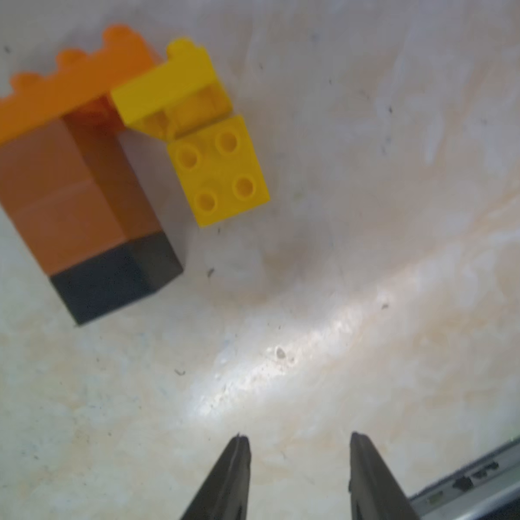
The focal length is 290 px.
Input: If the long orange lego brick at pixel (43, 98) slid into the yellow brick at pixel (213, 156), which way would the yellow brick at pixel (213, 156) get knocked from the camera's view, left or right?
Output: right
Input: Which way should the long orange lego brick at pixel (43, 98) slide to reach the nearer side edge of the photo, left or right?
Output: left
